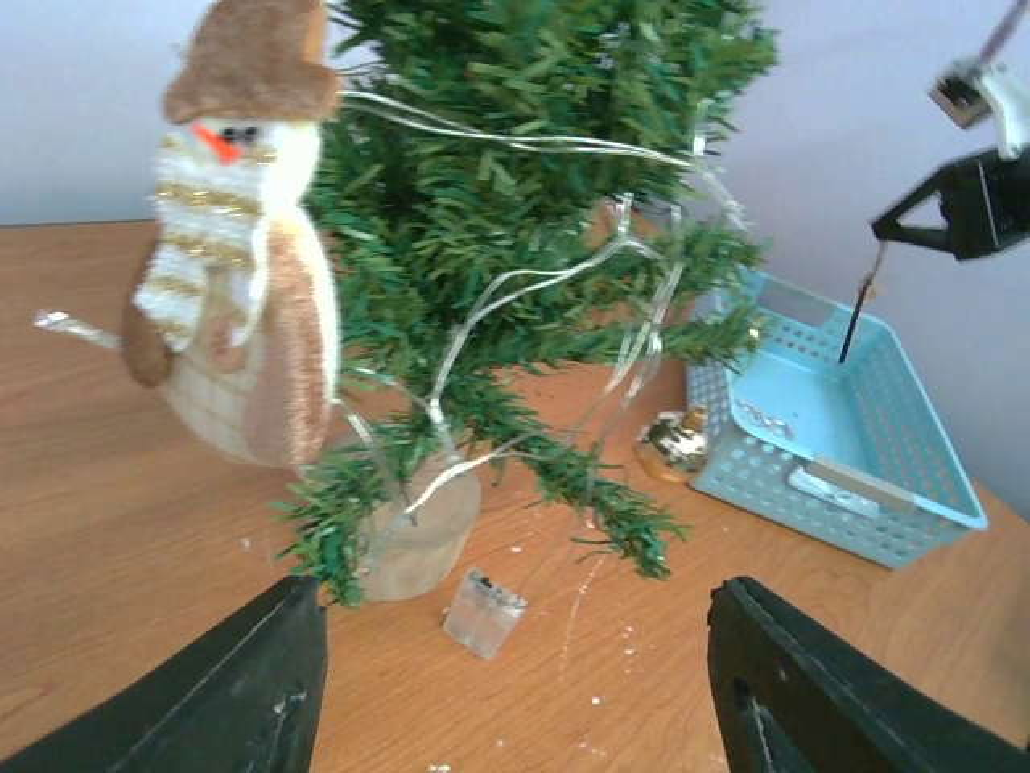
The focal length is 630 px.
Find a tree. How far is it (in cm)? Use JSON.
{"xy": [427, 216], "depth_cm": 21.1}
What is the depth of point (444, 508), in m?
0.35
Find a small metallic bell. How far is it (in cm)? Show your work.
Pixel: (670, 450)
Edges: (634, 449), (707, 443)
Size in pixels = sqrt((707 - 634)^2 + (449 - 443)^2) = 73 px
Real size ≈ 3.6 cm
Depth = focal length * real size / size in pixels = 630 * 3.6 / 73 = 31.1 cm
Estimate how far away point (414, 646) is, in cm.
34.1
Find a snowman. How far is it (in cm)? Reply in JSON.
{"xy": [230, 329], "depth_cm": 15.2}
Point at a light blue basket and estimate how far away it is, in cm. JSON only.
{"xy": [781, 466], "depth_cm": 46.2}
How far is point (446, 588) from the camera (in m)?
0.37
